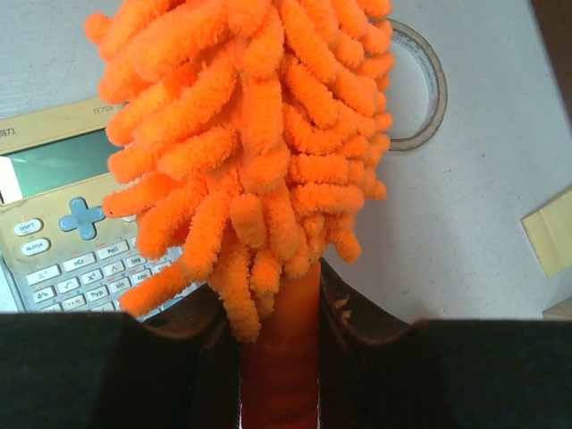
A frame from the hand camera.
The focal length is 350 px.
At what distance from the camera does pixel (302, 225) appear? 9.3 centimetres
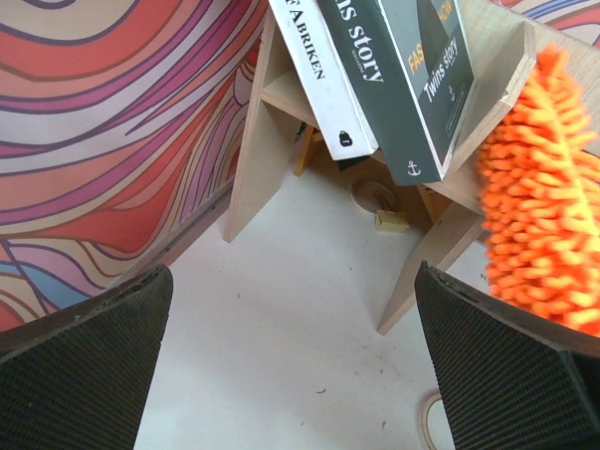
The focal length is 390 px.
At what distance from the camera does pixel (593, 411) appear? 6.1 centimetres
